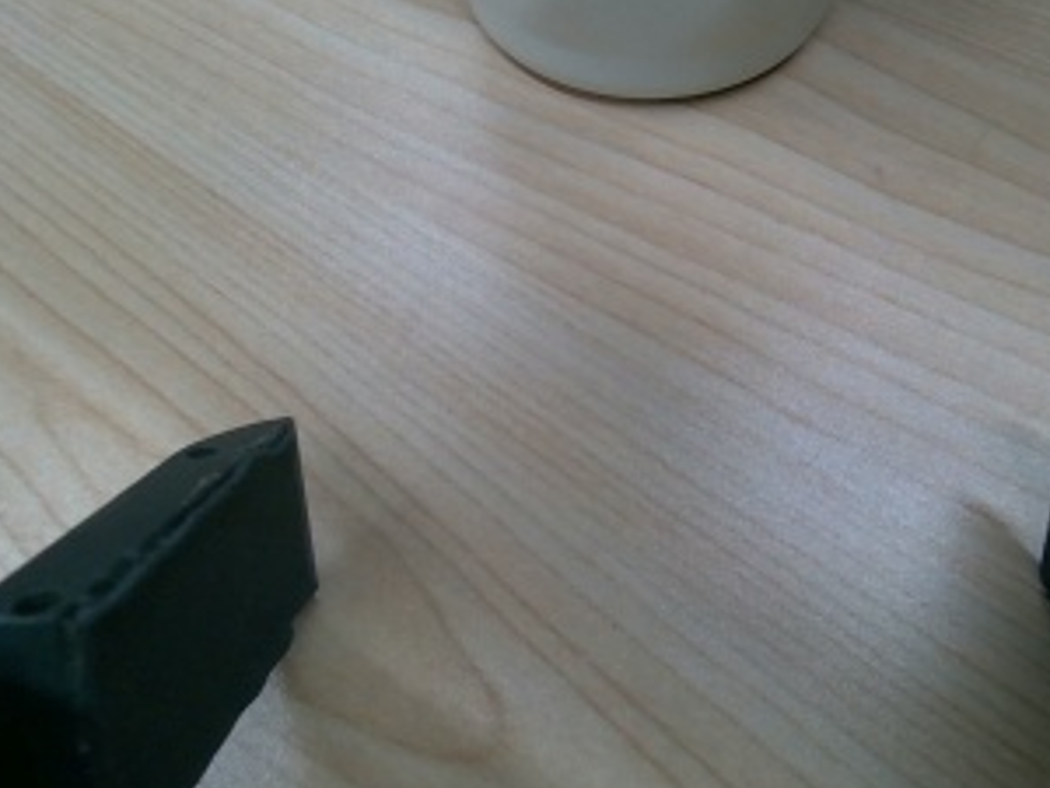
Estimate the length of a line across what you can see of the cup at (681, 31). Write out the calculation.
Real size ≈ 5.9 cm
Edges: (484, 31), (813, 31)
Apparent size = 813 - 484 = 329 px
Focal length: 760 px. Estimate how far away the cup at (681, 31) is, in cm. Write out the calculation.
Distance from the camera = focal length · real size / apparent size = 760 · 5.9 / 329 = 13.6 cm
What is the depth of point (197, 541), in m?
0.061
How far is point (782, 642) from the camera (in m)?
0.094
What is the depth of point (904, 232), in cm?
12.2
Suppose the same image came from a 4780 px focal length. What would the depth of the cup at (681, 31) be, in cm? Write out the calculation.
Distance from the camera = focal length · real size / apparent size = 4780 · 5.9 / 329 = 85.7 cm
